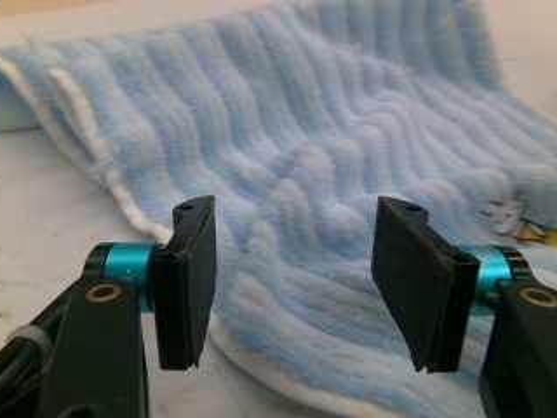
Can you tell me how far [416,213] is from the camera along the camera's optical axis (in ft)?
0.303

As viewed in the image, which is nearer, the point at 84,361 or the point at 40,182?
the point at 84,361

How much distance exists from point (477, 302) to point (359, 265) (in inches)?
2.58

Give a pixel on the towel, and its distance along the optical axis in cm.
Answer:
[308, 131], 20.0 cm

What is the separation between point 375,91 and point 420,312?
0.178m

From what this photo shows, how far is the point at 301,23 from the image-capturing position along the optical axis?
21.2cm

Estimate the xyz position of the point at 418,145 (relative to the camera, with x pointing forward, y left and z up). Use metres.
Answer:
(0.211, -0.076, 0.035)

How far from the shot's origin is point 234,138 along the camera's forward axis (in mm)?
182

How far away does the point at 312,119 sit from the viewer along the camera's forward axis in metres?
0.203

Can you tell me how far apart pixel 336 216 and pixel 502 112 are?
16.5 centimetres

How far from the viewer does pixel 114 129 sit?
6.08 inches

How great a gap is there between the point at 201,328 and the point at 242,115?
5.02 inches

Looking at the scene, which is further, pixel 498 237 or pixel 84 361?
pixel 498 237

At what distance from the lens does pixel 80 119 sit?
0.150 meters

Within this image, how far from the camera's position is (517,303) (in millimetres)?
66

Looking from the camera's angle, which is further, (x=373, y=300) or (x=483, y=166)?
(x=483, y=166)

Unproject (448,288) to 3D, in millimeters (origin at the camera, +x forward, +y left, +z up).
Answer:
(72, -32, -15)

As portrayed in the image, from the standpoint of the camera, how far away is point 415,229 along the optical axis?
0.278ft
